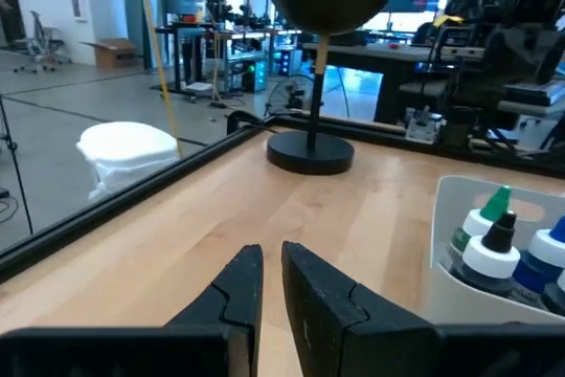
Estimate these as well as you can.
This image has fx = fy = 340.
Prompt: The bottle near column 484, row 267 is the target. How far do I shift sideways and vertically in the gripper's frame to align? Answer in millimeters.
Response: 146 mm to the right / 62 mm down.

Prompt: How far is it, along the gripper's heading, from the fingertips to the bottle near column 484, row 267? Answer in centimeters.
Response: 8.8 cm.

